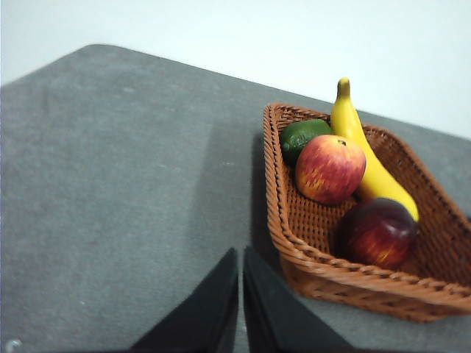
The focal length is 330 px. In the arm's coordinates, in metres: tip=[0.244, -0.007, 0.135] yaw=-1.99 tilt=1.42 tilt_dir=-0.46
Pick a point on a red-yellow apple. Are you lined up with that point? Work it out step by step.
Red-yellow apple: pixel (331, 165)
Spot straight below the gripper: below the image
Gap right in the image ≈ 0.102 m
Gap up in the image ≈ 0.199 m
Image right, in the arm's axes = (cos(yaw), sin(yaw)) = (cos(-1.99), sin(-1.99)) = (-0.407, -0.913)
Image up, in the arm's axes = (-sin(yaw), cos(yaw)) = (0.913, -0.407)
Move = gap right × image right + gap up × image up = 0.102 × (-0.407, -0.913) + 0.199 × (0.913, -0.407) = (0.140, -0.174) m
Target = tip + move = (0.244, -0.007) + (0.140, -0.174) = (0.384, -0.181) m
Length of the move = √(0.140² + (-0.174)²) = 0.223 m
Lined up (within 0.02 m)? 0.223 ≥ 0.02, so no
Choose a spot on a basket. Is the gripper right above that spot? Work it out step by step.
Basket: pixel (429, 290)
Spot straight below the gripper: below the image
Gap right in the image ≈ 0.141 m
Gap up in the image ≈ 0.063 m
Image right, in the arm's axes = (cos(yaw), sin(yaw)) = (cos(-1.99), sin(-1.99)) = (-0.407, -0.913)
Image up, in the arm's axes = (-sin(yaw), cos(yaw)) = (0.913, -0.407)
Move = gap right × image right + gap up × image up = 0.141 × (-0.407, -0.913) + 0.063 × (0.913, -0.407) = (0.000, -0.154) m
Target = tip + move = (0.244, -0.007) + (0.000, -0.154) = (0.244, -0.161) m
Length of the move = √(0.000² + (-0.154)²) = 0.154 m
Lined up (within 0.02 m)? 0.154 ≥ 0.02, so no
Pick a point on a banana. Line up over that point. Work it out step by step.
Banana: pixel (378, 183)
Spot straight below the gripper: below the image
Gap right in the image ≈ 0.167 m
Gap up in the image ≈ 0.217 m
Image right, in the arm's axes = (cos(yaw), sin(yaw)) = (cos(-1.99), sin(-1.99)) = (-0.407, -0.913)
Image up, in the arm's axes = (-sin(yaw), cos(yaw)) = (0.913, -0.407)
Move = gap right × image right + gap up × image up = 0.167 × (-0.407, -0.913) + 0.217 × (0.913, -0.407) = (0.130, -0.241) m
Target = tip + move = (0.244, -0.007) + (0.130, -0.241) = (0.374, -0.248) m
Length of the move = √(0.130² + (-0.241)²) = 0.274 m
Lined up before the move (within 0.02 m)? 0.274 ≥ 0.02, so no
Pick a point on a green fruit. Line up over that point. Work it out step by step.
Green fruit: pixel (298, 132)
Spot straight below the gripper: below the image
Gap right in the image ≈ 0.081 m
Gap up in the image ≈ 0.276 m
Image right, in the arm's axes = (cos(yaw), sin(yaw)) = (cos(-1.99), sin(-1.99)) = (-0.407, -0.913)
Image up, in the arm's axes = (-sin(yaw), cos(yaw)) = (0.913, -0.407)
Move = gap right × image right + gap up × image up = 0.081 × (-0.407, -0.913) + 0.276 × (0.913, -0.407) = (0.219, -0.186) m
Target = tip + move = (0.244, -0.007) + (0.219, -0.186) = (0.463, -0.193) m
Length of the move = √(0.219² + (-0.186)²) = 0.287 m
Lined up before the move (within 0.02 m)? 0.287 ≥ 0.02, so no
